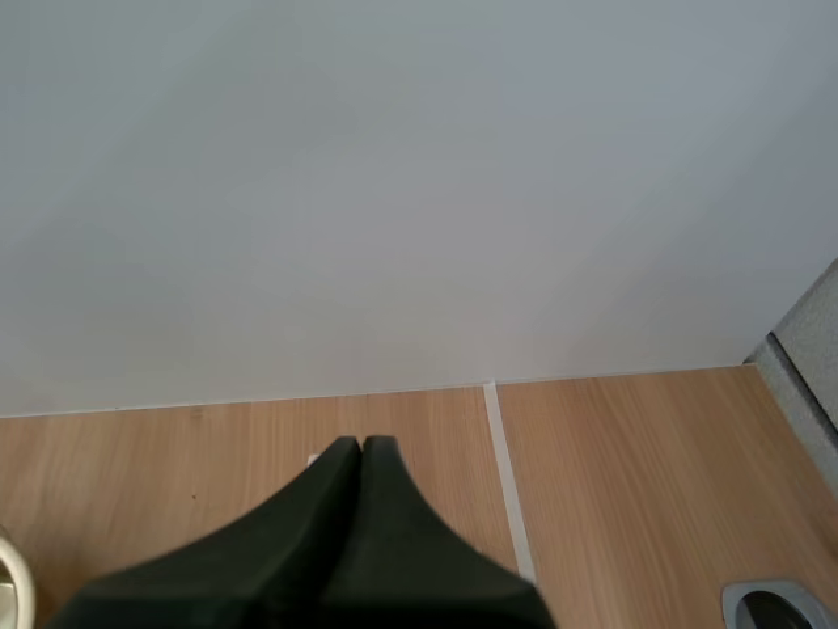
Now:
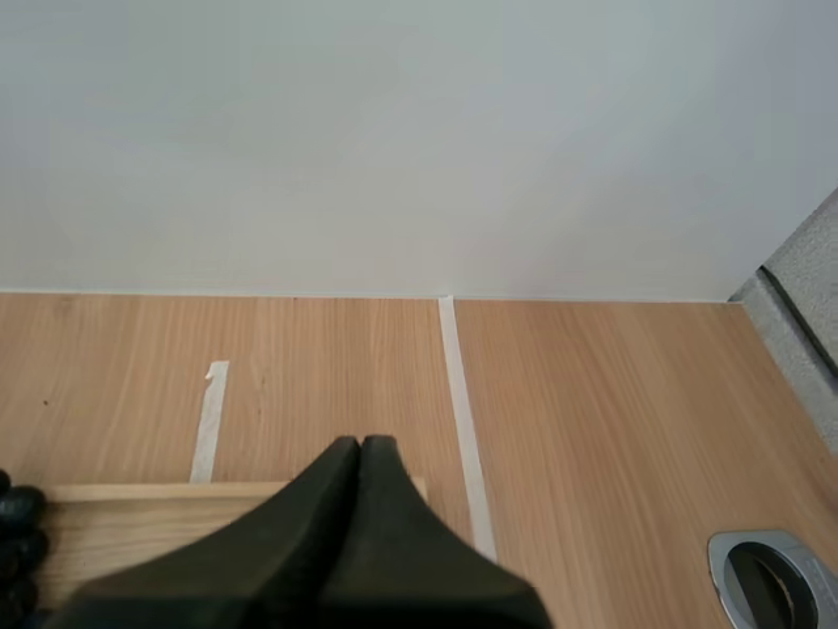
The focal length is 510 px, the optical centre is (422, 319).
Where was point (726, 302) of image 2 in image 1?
[741, 364]
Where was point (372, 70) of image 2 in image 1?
[416, 252]
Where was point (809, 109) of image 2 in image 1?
[777, 230]
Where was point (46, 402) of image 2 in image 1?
[194, 496]
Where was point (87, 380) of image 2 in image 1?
[219, 477]
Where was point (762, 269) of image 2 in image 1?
[771, 334]
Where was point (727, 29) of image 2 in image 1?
[690, 194]
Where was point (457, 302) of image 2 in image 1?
[499, 386]
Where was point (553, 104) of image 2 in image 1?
[558, 254]
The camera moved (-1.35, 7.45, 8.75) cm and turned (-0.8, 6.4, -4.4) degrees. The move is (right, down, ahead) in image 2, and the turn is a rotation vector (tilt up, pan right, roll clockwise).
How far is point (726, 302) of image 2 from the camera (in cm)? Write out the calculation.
Match in image 1: (741, 364)
Lens distortion: small
Corrected for the turn = (741, 364) rotated by (0.8, -6.4, 4.4) degrees = (663, 375)
Shift in y = 375 − 302 = 73 px
Pixels from centre = 375 − 319 = 56 px
Depth = (focal length × move down − pixels from centre × move ahead) / shift = (510 × 7.45 − 56 × 8.75) / 73 = (3799.5 − 490) / 73 = 3309.5 / 73 = 45.3 cm
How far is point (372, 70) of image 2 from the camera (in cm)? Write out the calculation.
Match in image 1: (416, 252)
Lens distortion: small
Corrected for the turn = (416, 252) rotated by (0.8, -6.4, 4.4) degrees = (364, 242)
Shift in y = 242 − 70 = 172 px
Pixels from centre = 242 − 319 = -77 px
Depth = (focal length × move down − pixels from centre × move ahead) / shift = (510 × 7.45 − (-77) × 8.75) / 172 = (3799.5 − (-673.75)) / 172 = 4473.25 / 172 = 26.0 cm
